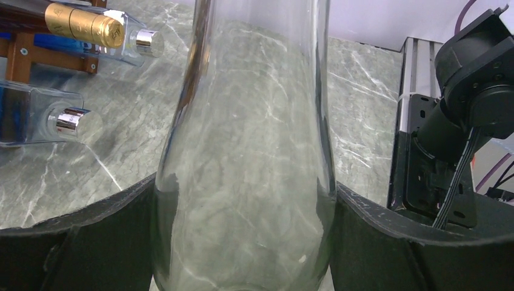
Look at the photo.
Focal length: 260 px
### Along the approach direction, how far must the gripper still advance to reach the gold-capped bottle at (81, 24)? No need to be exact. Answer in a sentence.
Along the tool axis, the gold-capped bottle at (81, 24) sits beyond the tool tip by 16 centimetres.

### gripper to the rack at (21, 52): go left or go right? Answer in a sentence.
Compared with the jaws, the rack at (21, 52) is off to the left.

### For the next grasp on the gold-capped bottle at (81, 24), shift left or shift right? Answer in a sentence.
To center on the gold-capped bottle at (81, 24), the arm must translate left.

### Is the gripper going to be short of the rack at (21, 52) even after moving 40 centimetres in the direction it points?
no

